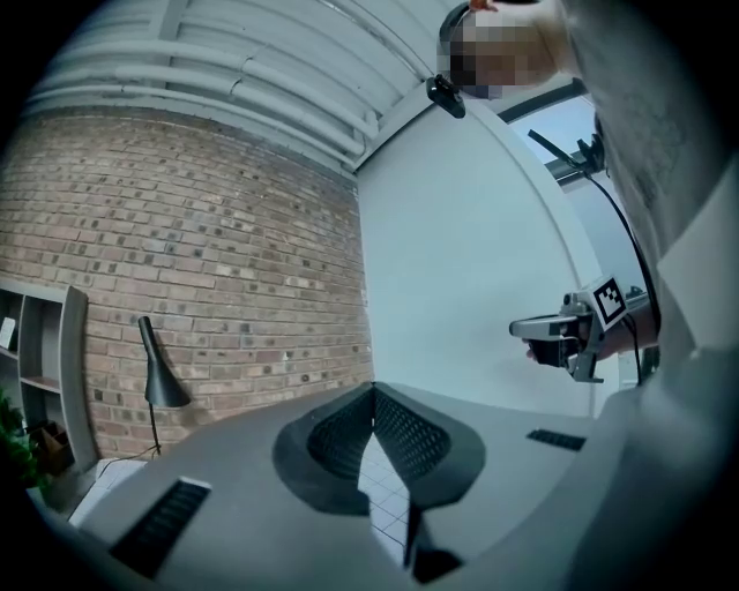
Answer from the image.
- What is the depth value of the spot at (398, 401) (m)? A rough figure will do. Tell me briefly.
- In this image, the depth of the spot at (398, 401) is roughly 0.08 m.
- Is the spot at (434, 261) in front of the spot at (463, 395), as seen from the camera?
- No.
- How far away from the viewer does the spot at (267, 303) sit (m)? A rough figure will do. Tell me briefly.
- Seen from the camera, the spot at (267, 303) lies at a depth of 0.72 m.
- Could you tell me how far apart the spot at (316, 352) and the spot at (267, 278) really are (m)? A rough figure will do. Tell me briefly.
- Straight-line distance, the spot at (316, 352) to the spot at (267, 278): 0.43 m.
- the depth at the spot at (316, 352) (m)? A rough figure will do. Tell me briefly.
- Measured from the camera, the spot at (316, 352) is 0.82 m away.
